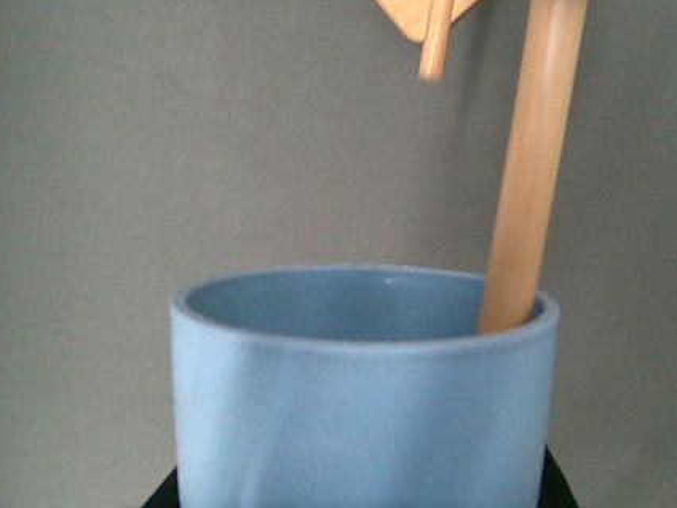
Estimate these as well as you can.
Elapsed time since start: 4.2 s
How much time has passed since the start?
4.2 seconds have passed since the start.

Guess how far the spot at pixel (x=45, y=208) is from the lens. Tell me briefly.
Looks like 50.8 cm.

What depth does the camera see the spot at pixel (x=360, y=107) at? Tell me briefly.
Somewhere near 44.3 cm.

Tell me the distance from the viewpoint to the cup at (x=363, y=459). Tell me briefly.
Roughly 9.4 cm.

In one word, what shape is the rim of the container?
Round

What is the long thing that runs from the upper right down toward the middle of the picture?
It is a smooth, light-coloured wooden rod.

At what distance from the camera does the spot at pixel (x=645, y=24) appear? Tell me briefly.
It's about 39.5 cm away.

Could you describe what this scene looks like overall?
A light blue cup stands in front of a plain grey background, with a wooden rod leaning out of its right side. Part of another wooden piece with a short peg shows at the top, and small dark shapes peek out on both sides at the bottom.

